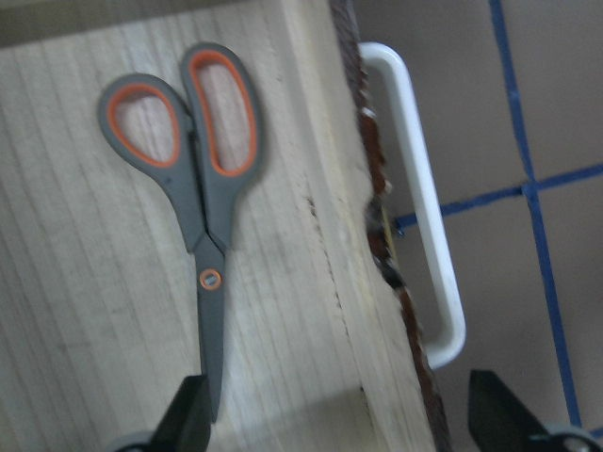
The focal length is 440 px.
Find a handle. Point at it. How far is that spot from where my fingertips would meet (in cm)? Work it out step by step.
Where the fingertips would meet: at (336, 386), depth ≈ 16.0 cm
Handle: at (380, 56), depth ≈ 20.4 cm
Forward = object depth - fingertip depth = 20.4 - 16.0 = 4.4 cm
Right of the fingertips ≈ 2.3 cm
Down from the fingertips ≈ -13.8 cm
Straight-line distance = sqrt(forward^2 + right^2 + down^2) = sqrt(4.4^2 + 2.3^2 + (-13.8)^2) = 14.7 cm
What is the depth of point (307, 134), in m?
0.215
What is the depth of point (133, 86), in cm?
21.7
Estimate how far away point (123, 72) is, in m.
0.218
